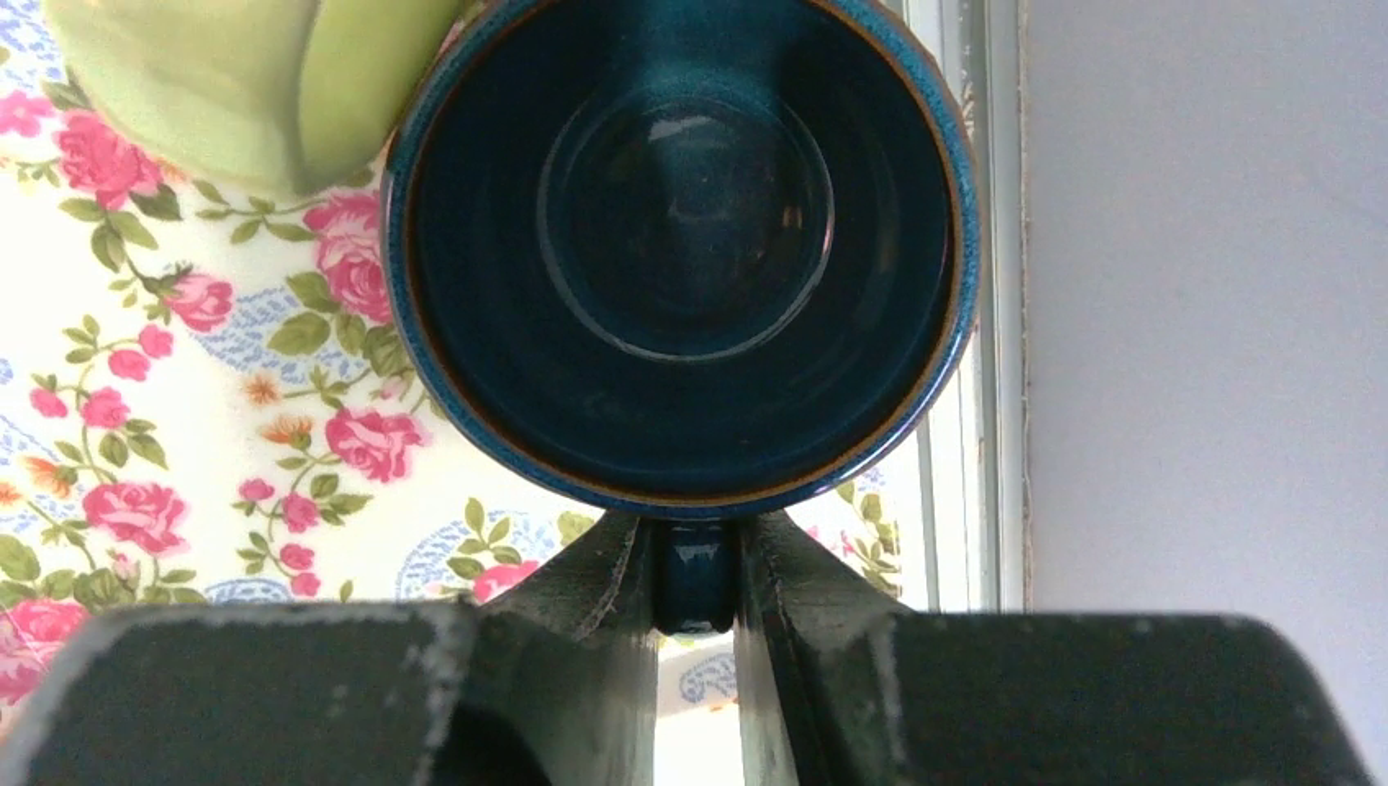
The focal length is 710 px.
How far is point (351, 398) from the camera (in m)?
0.154
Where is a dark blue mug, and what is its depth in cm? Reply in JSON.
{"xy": [681, 241], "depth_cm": 11.2}
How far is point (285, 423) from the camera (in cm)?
15.3
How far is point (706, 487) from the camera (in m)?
0.105
